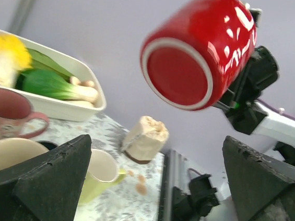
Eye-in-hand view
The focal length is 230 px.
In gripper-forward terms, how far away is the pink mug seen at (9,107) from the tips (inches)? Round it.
about 8 inches
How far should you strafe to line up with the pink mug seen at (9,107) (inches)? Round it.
left by 11 inches
